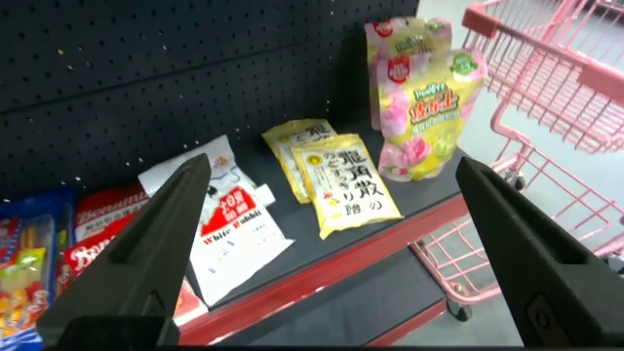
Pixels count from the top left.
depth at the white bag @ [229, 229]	44.8cm.
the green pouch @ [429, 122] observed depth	49.9cm.
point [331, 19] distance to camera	53.7cm.
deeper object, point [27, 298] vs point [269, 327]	Point [269, 327].
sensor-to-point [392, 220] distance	50.1cm.
